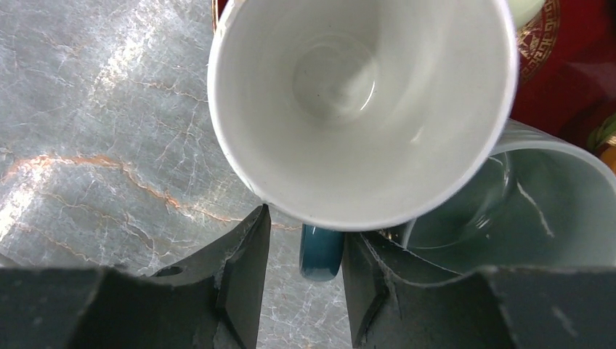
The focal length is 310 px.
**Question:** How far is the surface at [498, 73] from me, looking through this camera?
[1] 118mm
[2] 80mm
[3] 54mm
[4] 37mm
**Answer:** 2

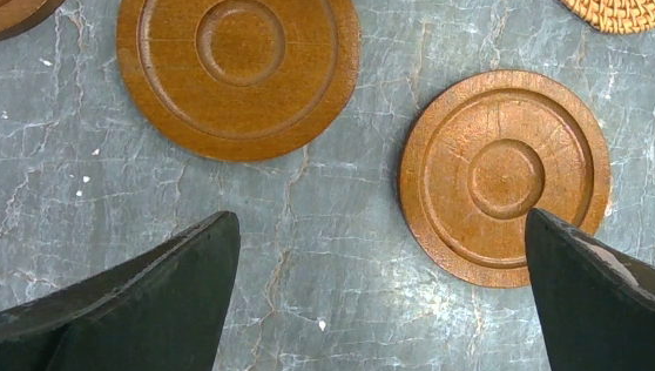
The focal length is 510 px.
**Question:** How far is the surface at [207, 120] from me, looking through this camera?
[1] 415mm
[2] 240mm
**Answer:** 2

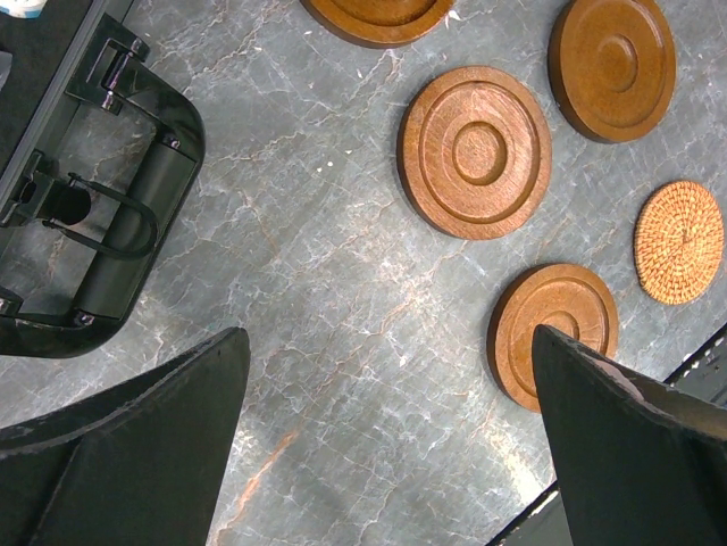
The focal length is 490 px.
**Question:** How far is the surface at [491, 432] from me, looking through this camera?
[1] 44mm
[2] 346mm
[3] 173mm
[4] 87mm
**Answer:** 2

